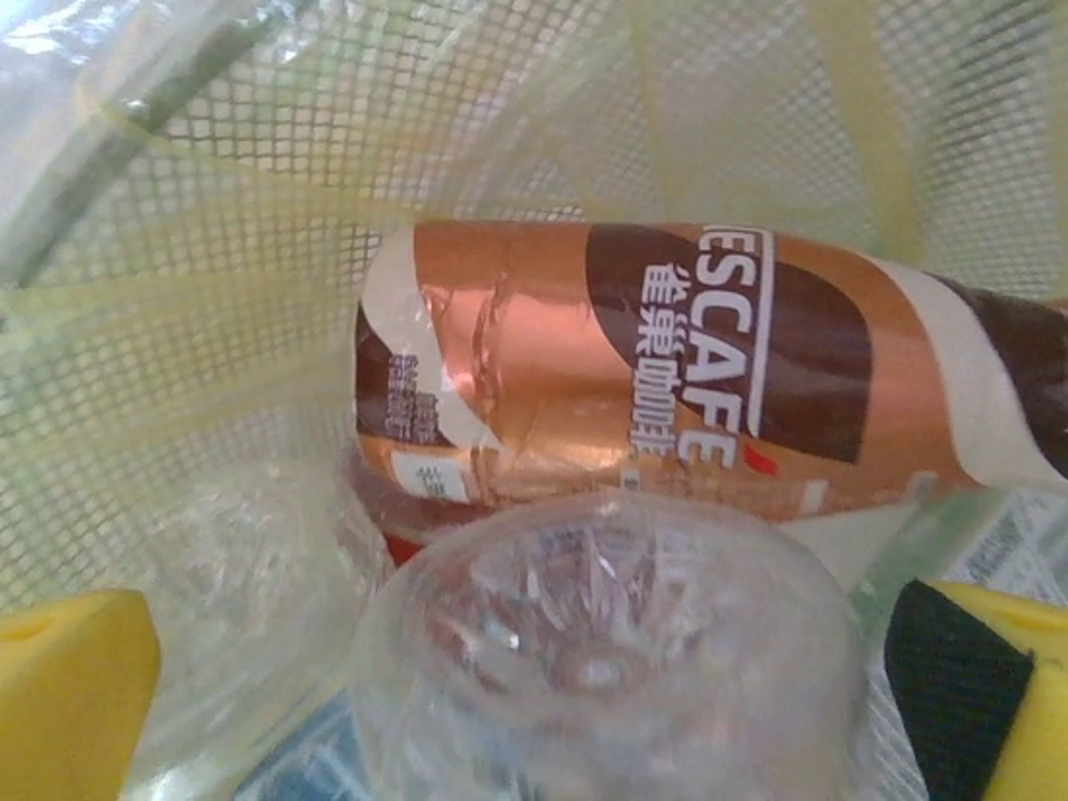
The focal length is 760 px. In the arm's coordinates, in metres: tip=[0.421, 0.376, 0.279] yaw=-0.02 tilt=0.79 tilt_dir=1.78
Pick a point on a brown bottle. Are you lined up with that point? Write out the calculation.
Brown bottle: at (633, 387)
Where the gripper would land if lowered straight down: (561, 615)
Gap right in the picture ≈ 0.013 m
Gap up in the picture ≈ 0.036 m
Picture right, in the arm's axes = (cos(yaw), sin(yaw)) = (cos(-0.02), sin(-0.02)) = (1.000, -0.020)
Picture up, in the arm's axes = (-sin(yaw), cos(yaw)) = (0.020, 1.000)
Move = gap right × picture right + gap up × picture up = 0.013 × (1.000, -0.020) + 0.036 × (0.020, 1.000) = (0.014, 0.036) m
Goal = tip + move = (0.421, 0.376) + (0.014, 0.036) = (0.435, 0.412) m
Length of the move = √(0.014² + 0.036²) = 0.039 m
Lined up (within 0.02 m)? 0.039 ≥ 0.02, so no
